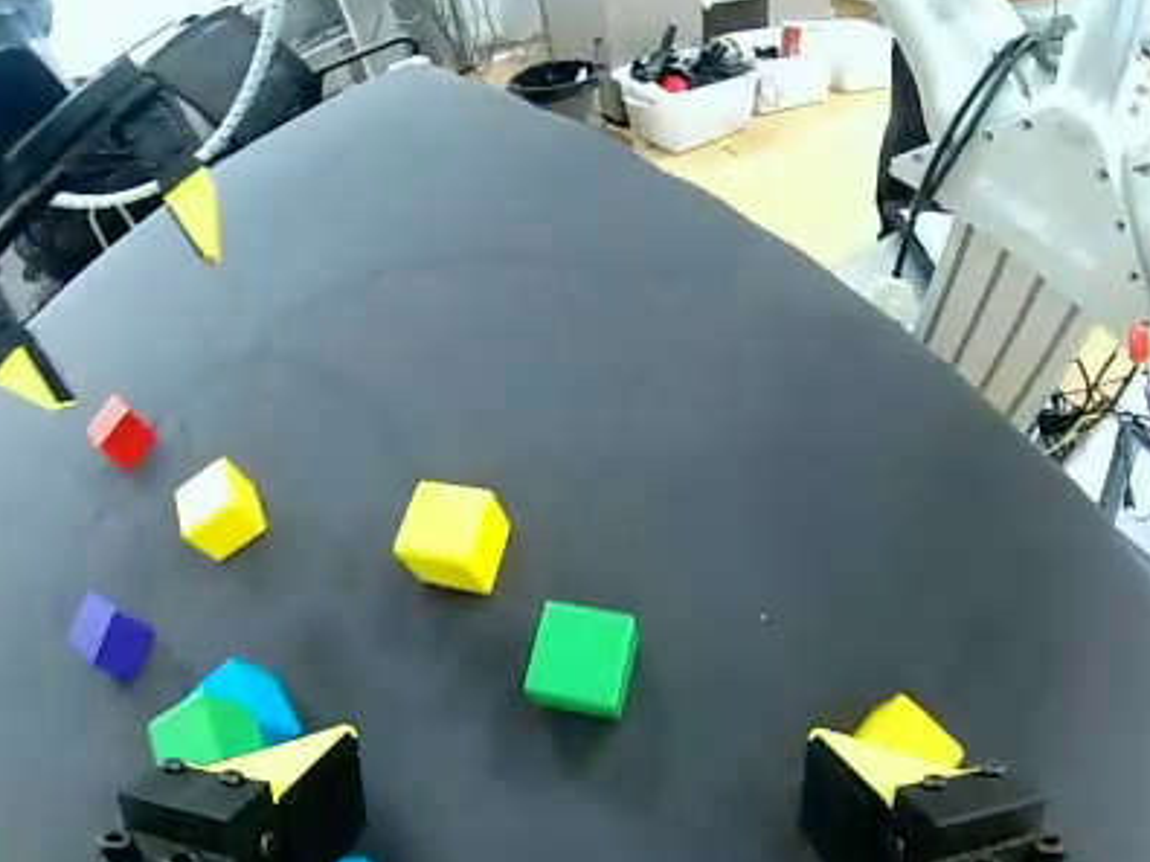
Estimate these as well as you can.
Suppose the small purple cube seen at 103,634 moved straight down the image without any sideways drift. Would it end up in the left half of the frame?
yes
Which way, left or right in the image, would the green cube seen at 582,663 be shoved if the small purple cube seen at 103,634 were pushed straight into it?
right
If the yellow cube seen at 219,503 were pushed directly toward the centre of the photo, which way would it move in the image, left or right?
right
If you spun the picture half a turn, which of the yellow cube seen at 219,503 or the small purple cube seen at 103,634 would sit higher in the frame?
the small purple cube
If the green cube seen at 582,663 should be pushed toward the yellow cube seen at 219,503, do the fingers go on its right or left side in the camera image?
right
